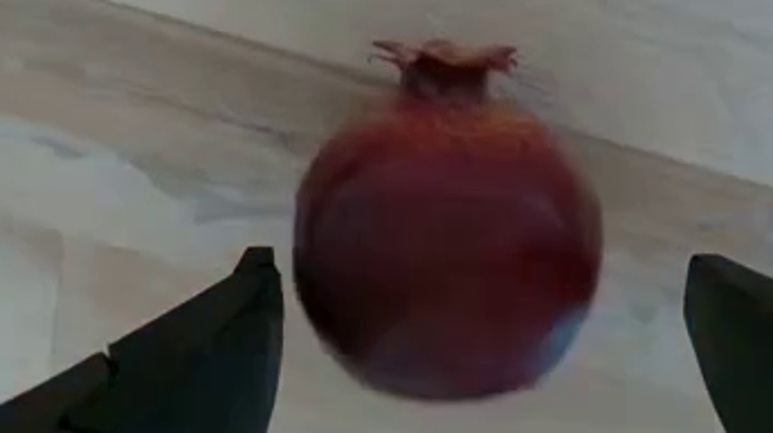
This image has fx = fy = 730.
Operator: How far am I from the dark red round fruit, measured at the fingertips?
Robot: 0.021 m.
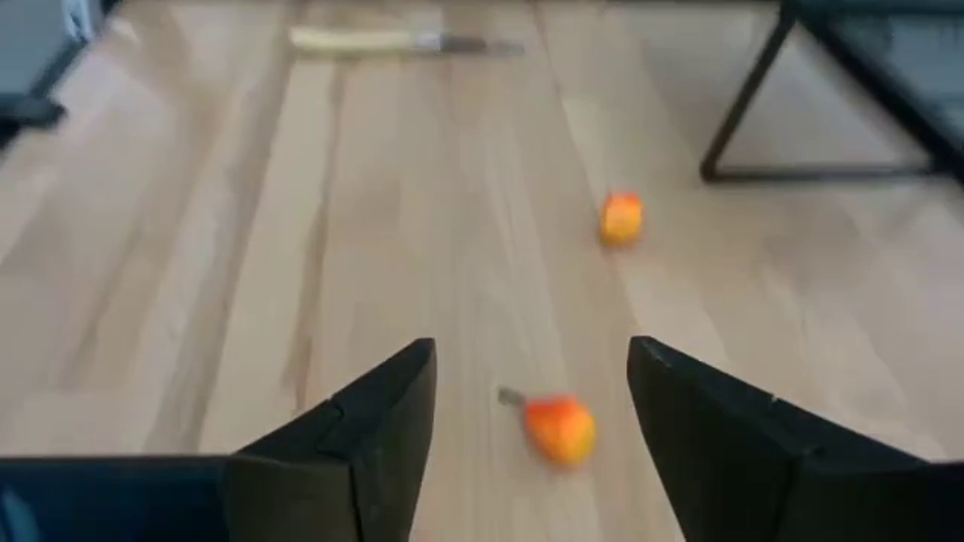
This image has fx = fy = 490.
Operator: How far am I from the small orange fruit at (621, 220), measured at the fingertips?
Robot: 0.226 m.
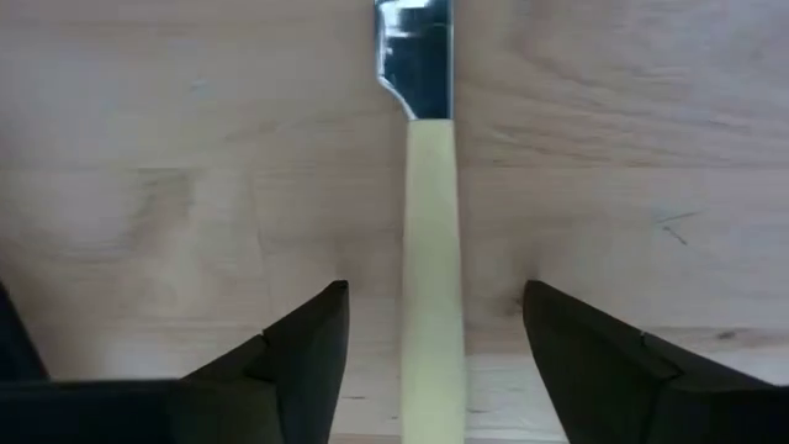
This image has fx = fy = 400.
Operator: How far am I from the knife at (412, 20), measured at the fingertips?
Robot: 0.068 m.
